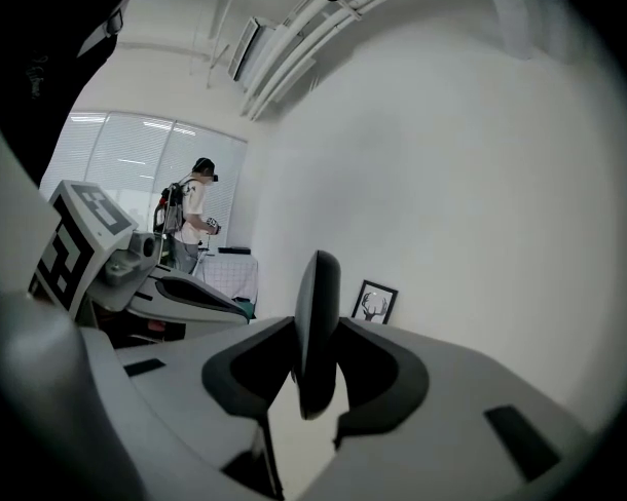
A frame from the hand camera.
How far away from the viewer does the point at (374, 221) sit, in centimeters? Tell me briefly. Looking through the camera, the point at (374, 221) is about 62.1 cm away.
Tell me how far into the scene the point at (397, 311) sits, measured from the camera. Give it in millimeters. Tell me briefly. The point at (397, 311) lies at roughly 515 mm from the camera.
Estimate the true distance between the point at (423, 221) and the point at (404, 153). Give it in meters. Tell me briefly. The real-world distance between the point at (423, 221) and the point at (404, 153) is approximately 0.301 m.
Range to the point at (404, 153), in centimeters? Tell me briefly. Relative to the camera, the point at (404, 153) sits at a depth of 50.6 cm.
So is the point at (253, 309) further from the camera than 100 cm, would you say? Yes
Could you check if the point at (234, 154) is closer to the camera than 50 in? No
